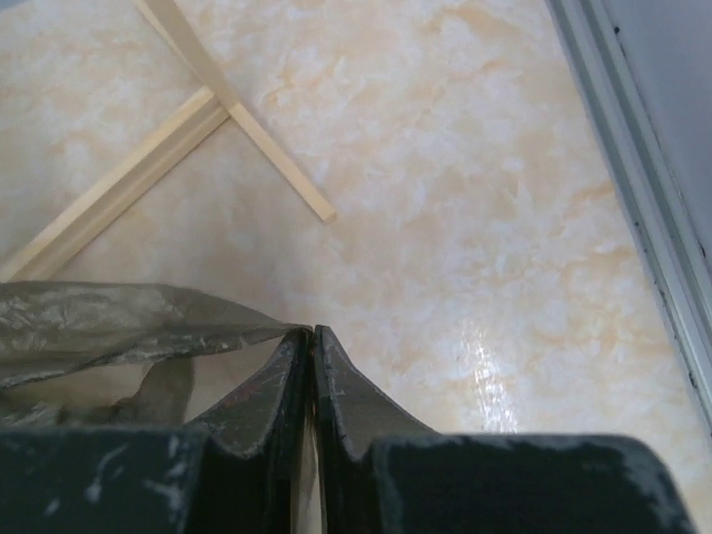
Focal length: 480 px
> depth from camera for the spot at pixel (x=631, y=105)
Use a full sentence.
The spot at pixel (x=631, y=105) lies at roughly 16.1 inches from the camera.
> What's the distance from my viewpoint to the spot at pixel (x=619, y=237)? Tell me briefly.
The depth of the spot at pixel (x=619, y=237) is 15.0 inches.
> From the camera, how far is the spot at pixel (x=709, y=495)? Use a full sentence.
The camera sees the spot at pixel (x=709, y=495) at a depth of 14.0 inches.
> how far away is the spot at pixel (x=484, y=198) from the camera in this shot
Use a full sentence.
The camera is separated from the spot at pixel (x=484, y=198) by 15.4 inches.
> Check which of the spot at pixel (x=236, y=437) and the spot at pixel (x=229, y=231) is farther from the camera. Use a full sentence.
Comparing the spot at pixel (x=229, y=231) and the spot at pixel (x=236, y=437), the more distant object is the spot at pixel (x=229, y=231).
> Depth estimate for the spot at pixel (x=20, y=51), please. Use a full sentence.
The distance from the camera to the spot at pixel (x=20, y=51) is 17.2 inches.
